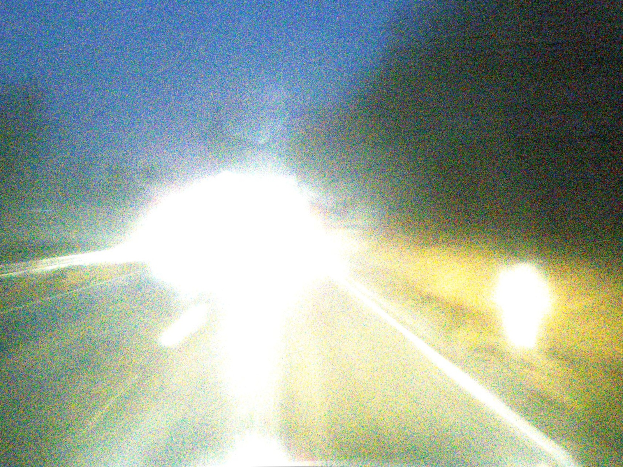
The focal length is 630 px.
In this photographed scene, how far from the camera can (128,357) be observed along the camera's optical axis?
24.3 ft

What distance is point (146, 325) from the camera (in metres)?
9.77

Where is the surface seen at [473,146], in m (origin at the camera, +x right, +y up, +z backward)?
(6.23, 3.19, -24.29)

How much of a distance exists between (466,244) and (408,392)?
40.0 feet

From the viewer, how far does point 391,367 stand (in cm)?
718

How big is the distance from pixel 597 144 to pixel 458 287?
552cm

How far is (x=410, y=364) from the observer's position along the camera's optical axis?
286 inches

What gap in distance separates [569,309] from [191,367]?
17.1 ft

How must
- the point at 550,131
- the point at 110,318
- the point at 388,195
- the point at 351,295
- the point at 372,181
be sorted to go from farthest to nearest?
1. the point at 372,181
2. the point at 388,195
3. the point at 550,131
4. the point at 351,295
5. the point at 110,318

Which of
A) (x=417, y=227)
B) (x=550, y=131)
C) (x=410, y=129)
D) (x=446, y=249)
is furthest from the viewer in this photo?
(x=410, y=129)

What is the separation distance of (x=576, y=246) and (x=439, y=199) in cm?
1666

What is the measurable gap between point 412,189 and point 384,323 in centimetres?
2378

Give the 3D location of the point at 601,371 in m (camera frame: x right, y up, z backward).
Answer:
(2.79, -1.27, -6.11)

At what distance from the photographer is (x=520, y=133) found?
771 inches

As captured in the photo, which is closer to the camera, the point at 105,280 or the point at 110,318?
the point at 110,318

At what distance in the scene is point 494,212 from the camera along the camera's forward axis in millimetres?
20431

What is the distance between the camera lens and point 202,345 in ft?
27.1

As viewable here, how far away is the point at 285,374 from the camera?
267 inches

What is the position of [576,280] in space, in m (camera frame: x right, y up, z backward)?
(3.99, -0.67, -9.54)

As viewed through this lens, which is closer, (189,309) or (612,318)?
(612,318)

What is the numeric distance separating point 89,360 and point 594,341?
19.4 ft

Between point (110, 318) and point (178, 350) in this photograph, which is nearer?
point (178, 350)

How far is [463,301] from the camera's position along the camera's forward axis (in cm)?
1242
